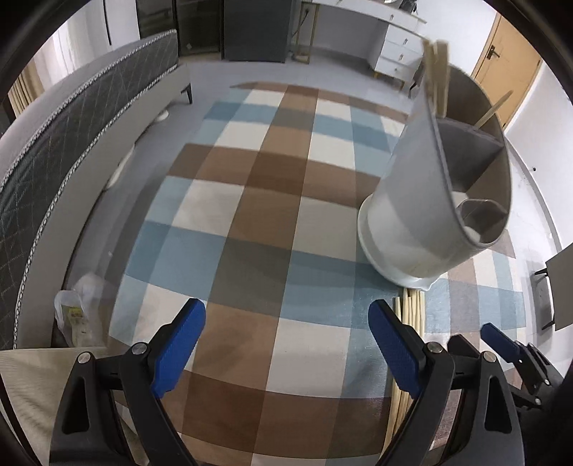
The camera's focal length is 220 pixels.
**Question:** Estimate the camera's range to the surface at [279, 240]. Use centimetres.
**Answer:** 20.3 centimetres

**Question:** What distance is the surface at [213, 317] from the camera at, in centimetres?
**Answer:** 16.7 centimetres

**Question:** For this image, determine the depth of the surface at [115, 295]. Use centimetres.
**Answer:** 42.2 centimetres

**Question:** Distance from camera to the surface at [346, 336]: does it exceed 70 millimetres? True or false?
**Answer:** True

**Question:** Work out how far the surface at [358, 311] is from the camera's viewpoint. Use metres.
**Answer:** 0.180 metres

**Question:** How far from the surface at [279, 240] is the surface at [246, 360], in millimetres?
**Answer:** 109 millimetres

